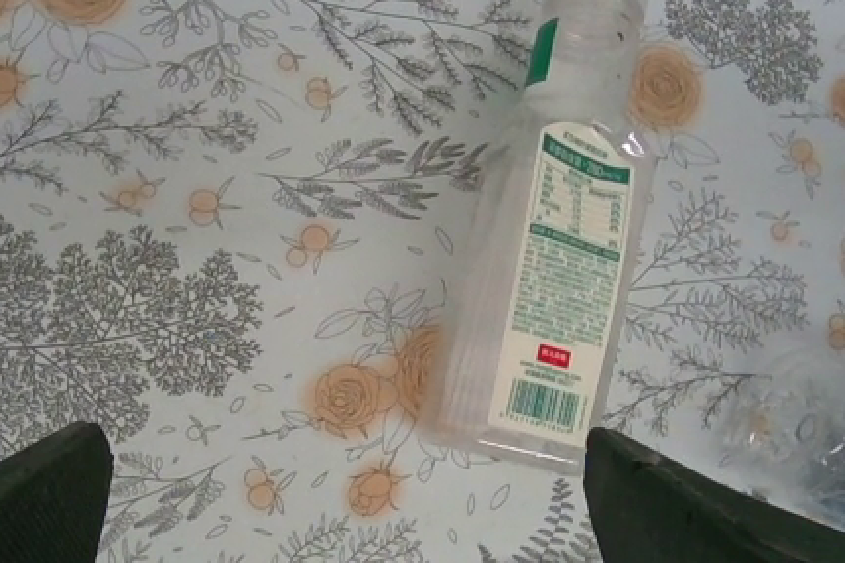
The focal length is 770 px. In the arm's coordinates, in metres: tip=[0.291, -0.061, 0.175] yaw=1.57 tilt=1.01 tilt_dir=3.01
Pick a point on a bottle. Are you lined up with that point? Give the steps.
Bottle: at (566, 189)
Where the gripper would land if lowered straight down: (270, 442)
Gap right in the image ≈ 0.101 m
Gap up in the image ≈ 0.090 m
Image right, in the arm's axes = (cos(yaw), sin(yaw)) = (cos(1.57), sin(1.57)) = (0.001, 1.000)
Image up, in the arm's axes = (-sin(yaw), cos(yaw)) = (-1.000, 0.001)
Move = gap right × image right + gap up × image up = 0.101 × (0.001, 1.000) + 0.090 × (-1.000, 0.001) = (-0.090, 0.101) m
Goal = tip + move = (0.291, -0.061) + (-0.090, 0.101) = (0.201, 0.040) m
Length of the move = √((-0.090)² + 0.101²) = 0.135 m
Lined up (within 0.02 m)? 0.135 ≥ 0.02, so no
